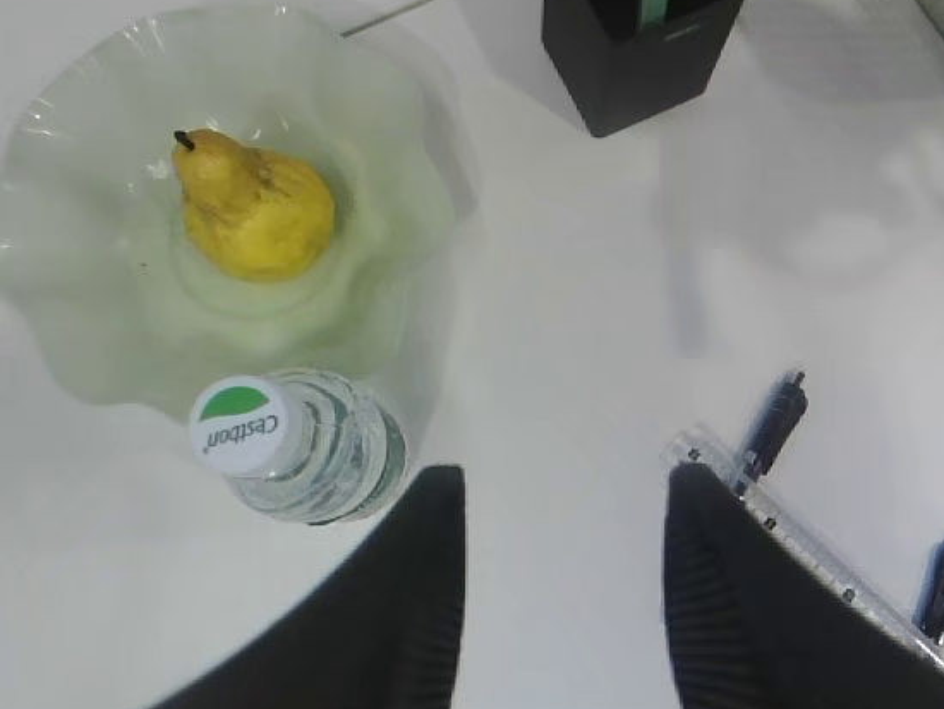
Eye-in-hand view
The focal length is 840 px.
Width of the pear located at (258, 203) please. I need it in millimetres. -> I'd put it at 72 millimetres.
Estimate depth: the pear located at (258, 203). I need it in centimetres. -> 39.8 centimetres, roughly.
